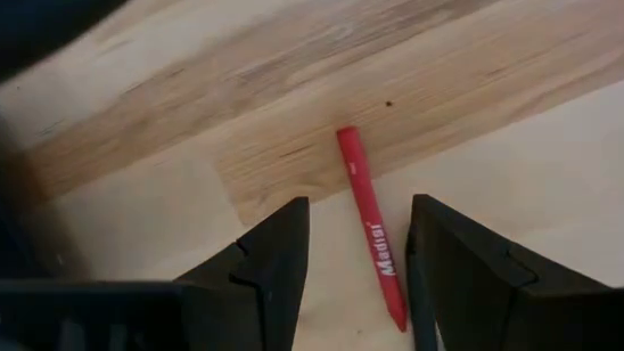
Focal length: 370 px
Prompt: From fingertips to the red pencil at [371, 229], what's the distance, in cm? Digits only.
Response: 3.8

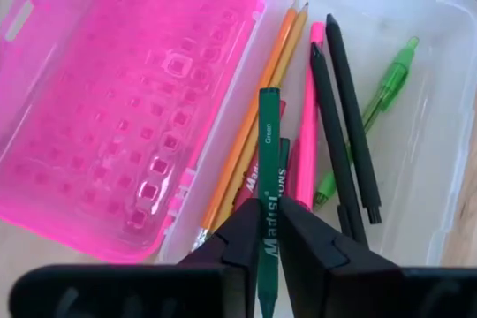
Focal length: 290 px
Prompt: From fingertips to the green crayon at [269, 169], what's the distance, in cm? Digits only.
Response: 1.8

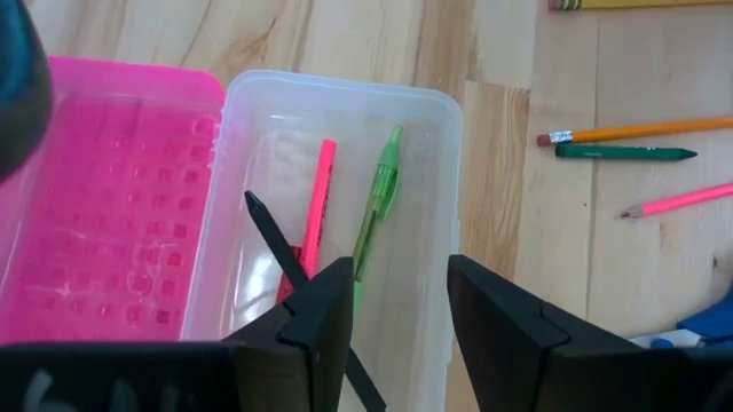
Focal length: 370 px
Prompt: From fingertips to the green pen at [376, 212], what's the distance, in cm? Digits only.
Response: 11.4

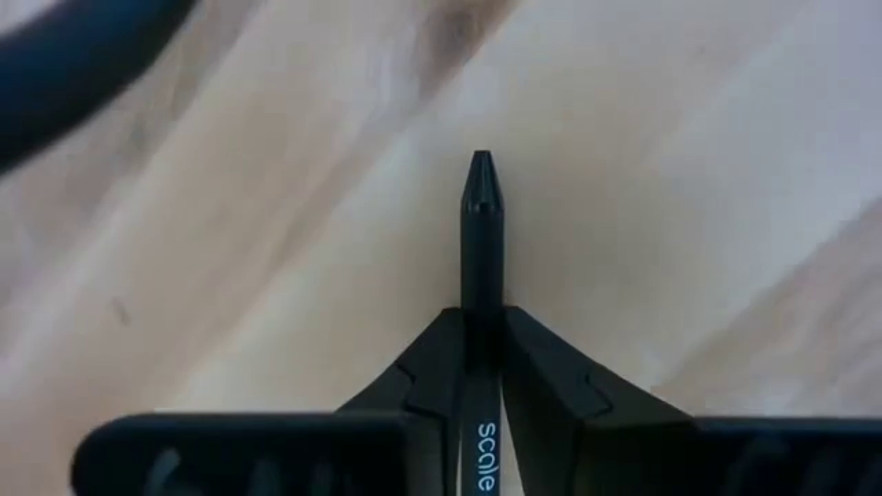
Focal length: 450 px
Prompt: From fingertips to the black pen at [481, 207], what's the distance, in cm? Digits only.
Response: 3.2

